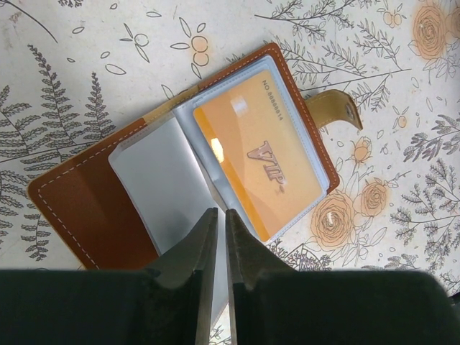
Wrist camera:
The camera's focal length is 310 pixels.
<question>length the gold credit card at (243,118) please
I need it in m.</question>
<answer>roughly 0.084 m</answer>
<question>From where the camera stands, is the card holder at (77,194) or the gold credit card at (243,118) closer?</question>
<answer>the card holder</answer>
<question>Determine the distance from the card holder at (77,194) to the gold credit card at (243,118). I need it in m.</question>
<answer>roughly 0.091 m</answer>
